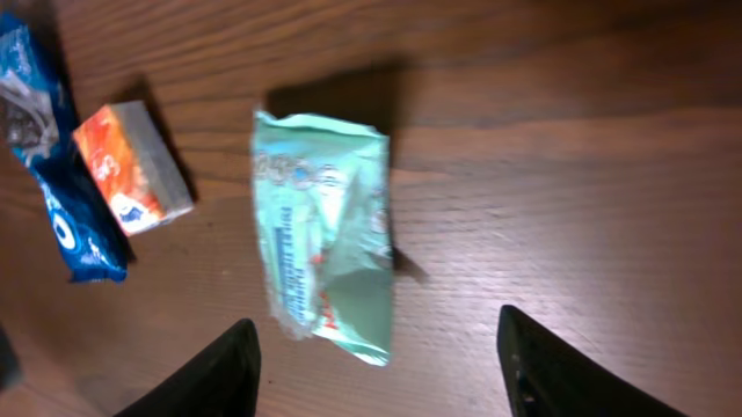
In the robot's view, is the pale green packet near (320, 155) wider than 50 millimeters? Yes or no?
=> Yes
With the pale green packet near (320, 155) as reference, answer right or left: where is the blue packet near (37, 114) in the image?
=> Left
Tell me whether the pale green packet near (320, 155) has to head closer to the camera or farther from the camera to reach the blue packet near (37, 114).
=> Farther
